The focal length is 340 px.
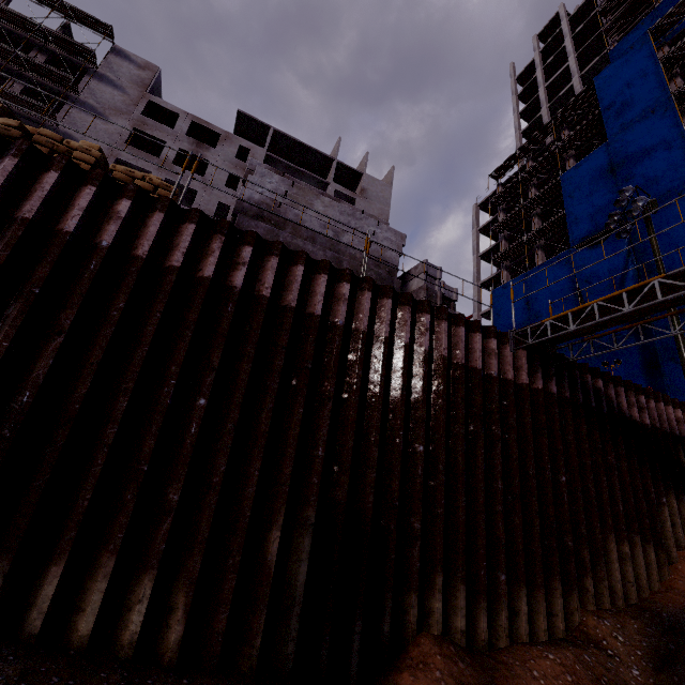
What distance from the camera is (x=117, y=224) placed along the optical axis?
5.38 meters

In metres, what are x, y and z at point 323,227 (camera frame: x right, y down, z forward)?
(-0.44, -2.69, 8.00)

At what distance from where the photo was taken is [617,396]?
32.6 feet

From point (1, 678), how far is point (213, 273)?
506cm

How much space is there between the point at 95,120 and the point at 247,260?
3653 centimetres

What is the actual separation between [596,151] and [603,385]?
28084 mm

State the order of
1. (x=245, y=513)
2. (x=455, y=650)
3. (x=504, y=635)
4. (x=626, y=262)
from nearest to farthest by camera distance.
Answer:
1. (x=245, y=513)
2. (x=455, y=650)
3. (x=504, y=635)
4. (x=626, y=262)

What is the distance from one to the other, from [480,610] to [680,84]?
1491 inches

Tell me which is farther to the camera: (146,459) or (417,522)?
(417,522)

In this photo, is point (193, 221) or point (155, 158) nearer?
point (193, 221)

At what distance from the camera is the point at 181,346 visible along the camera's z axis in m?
5.23

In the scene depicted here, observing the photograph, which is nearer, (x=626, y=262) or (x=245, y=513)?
(x=245, y=513)

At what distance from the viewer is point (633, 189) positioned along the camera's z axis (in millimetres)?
16609

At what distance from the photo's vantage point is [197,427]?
4992 millimetres

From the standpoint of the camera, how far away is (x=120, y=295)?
16.7ft

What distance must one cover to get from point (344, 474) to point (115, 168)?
24.0 ft

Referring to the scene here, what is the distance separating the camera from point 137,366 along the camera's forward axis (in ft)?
16.1

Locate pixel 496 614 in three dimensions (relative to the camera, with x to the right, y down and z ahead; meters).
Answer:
(2.78, 4.93, 6.20)

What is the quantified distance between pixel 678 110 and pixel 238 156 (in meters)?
38.1

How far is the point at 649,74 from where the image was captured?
25734 millimetres

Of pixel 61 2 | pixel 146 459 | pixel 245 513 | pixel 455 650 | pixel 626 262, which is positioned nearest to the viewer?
pixel 146 459

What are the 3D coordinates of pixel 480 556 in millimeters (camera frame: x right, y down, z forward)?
(2551, 3960, 6352)

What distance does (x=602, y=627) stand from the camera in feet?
21.7
